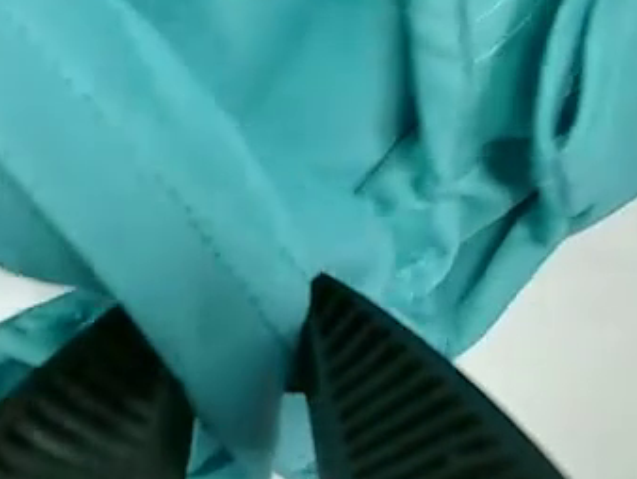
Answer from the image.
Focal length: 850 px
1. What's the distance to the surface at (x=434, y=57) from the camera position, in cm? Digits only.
16.6
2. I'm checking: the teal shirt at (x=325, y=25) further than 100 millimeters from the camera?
Yep
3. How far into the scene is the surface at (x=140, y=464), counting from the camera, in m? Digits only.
0.093
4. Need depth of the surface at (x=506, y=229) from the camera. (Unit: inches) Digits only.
7.6
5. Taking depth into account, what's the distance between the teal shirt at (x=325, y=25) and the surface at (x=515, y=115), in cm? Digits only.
4.5
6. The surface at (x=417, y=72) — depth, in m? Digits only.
0.169
